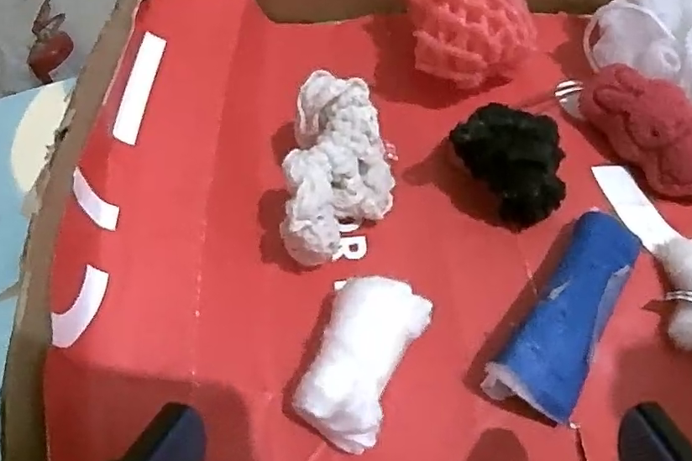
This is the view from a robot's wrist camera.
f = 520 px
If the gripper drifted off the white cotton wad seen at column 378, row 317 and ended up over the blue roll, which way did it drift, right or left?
right
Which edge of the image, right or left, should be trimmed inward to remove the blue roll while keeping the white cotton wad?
right
